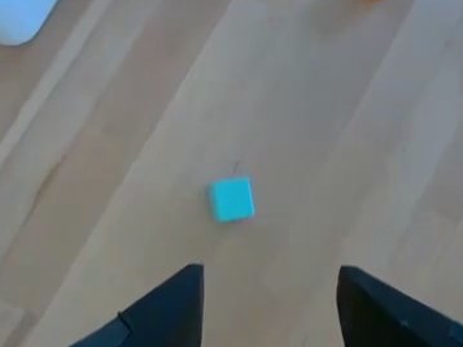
Q1. Where is the white bin at (3, 3) relative to my fingertips, in my own frame? [centimetres] Positive means right and down and forward.
A1. (-15.5, -9.1, +19.5)

Q2. How far must you still advance to be level with the teal cube at (231, 191)? [centimetres]
A2. 22.1

Q3. Left or right of the claw is the teal cube at (231, 191)?
A3. left

